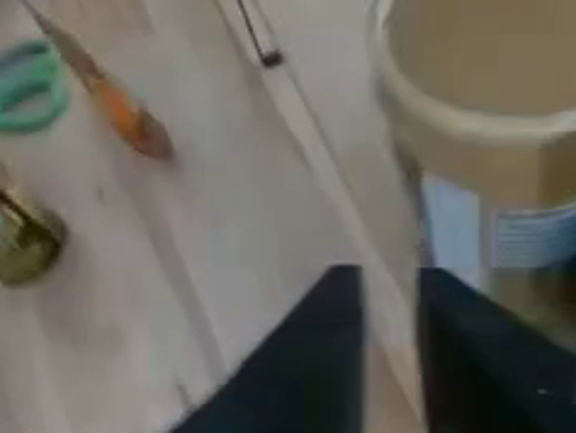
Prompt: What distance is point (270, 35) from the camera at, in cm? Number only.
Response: 50.5

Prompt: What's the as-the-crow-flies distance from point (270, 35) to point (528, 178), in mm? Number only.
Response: 374

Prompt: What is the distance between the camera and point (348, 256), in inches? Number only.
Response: 16.6

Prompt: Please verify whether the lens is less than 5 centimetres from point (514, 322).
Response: Nope

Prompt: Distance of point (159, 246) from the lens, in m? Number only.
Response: 0.450

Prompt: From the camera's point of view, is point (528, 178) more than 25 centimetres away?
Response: Nope

